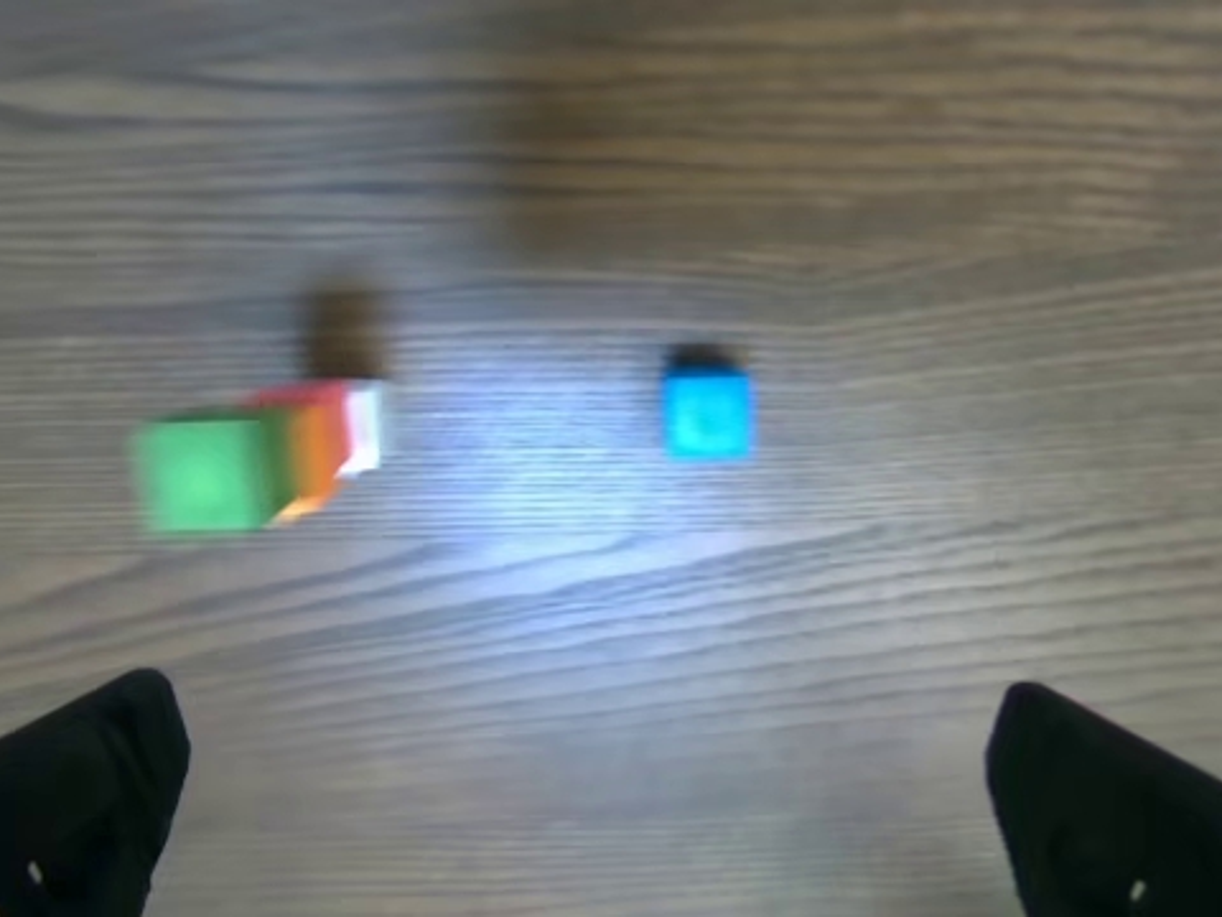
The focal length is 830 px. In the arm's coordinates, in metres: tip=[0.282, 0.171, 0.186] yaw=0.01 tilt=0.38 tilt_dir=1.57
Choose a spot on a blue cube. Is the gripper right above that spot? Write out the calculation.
Blue cube: at (706, 411)
Going straight down, the gripper lands at: (628, 427)
Gap right in the picture ≈ 0.025 m
Gap up in the picture ≈ 0.010 m
Picture right, in the arm's axes = (cos(yaw), sin(yaw)) = (cos(0.01), sin(0.01)) = (1.000, 0.010)
Picture up, in the arm's axes = (-sin(yaw), cos(yaw)) = (-0.010, 1.000)
Move = gap right * picture right + gap up * picture up = 0.025 * (1.000, 0.010) + 0.010 * (-0.010, 1.000) = (0.025, 0.010) m
Target = tip + move = (0.282, 0.171) + (0.025, 0.010) = (0.307, 0.181) m
Distance to move = sqrt(0.025^2 + 0.010^2) = 0.027 m
Lined up (within 0.02 m)? 0.027 >= 0.02, so no
